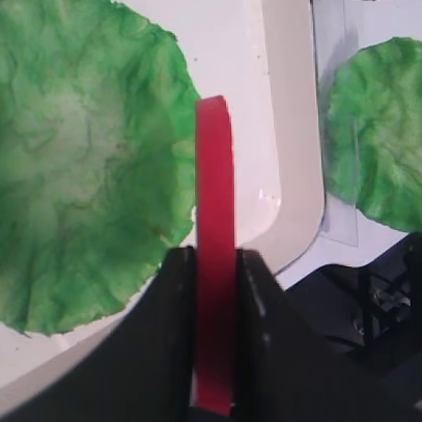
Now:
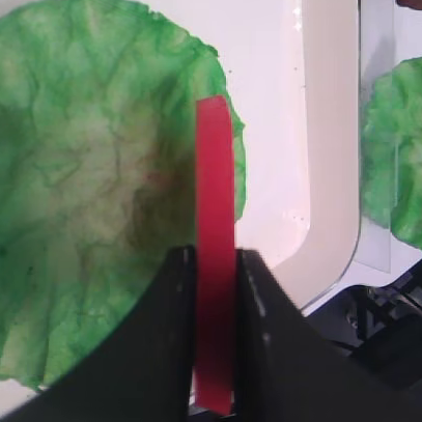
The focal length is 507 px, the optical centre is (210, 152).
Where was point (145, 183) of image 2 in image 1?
[115, 152]
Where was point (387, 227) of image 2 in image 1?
[352, 204]
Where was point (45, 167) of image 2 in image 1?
[24, 134]
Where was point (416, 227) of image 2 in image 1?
[383, 205]
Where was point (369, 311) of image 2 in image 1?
[375, 317]
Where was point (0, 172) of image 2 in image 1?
out of view
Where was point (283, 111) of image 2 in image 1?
[248, 96]
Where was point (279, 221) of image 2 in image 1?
[250, 198]
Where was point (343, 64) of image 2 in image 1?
[300, 51]
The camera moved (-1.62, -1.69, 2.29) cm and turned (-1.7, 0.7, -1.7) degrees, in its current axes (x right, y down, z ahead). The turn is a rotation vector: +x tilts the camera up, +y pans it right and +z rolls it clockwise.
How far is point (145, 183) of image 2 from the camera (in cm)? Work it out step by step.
Match in image 1: (115, 152)
Lens distortion: small
Without the rotation = (115, 152) rotated by (1.7, -0.7, 1.7) degrees = (109, 134)
Parallax in y = 134 - 183 = -49 px
Pixels from centre = 134 - 152 = -18 px
Depth = (focal length * move down - pixels from centre * move ahead) / parallax = (507 * (-1.69) - (-18) * 2.29) / (-49) = (-856.83 - (-41.22)) / (-49) = -815.61 / (-49) = 16.6 cm
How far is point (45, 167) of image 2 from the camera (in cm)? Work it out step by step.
Match in image 1: (24, 134)
Lens distortion: small
Without the rotation = (24, 134) rotated by (1.7, -0.7, 1.7) degrees = (17, 113)
Parallax in y = 113 - 167 = -54 px
Pixels from centre = 113 - 152 = -39 px
Depth = (focal length * move down - pixels from centre * move ahead) / parallax = (507 * (-1.69) - (-39) * 2.29) / (-54) = (-856.83 - (-89.31)) / (-54) = -767.52 / (-54) = 14.2 cm
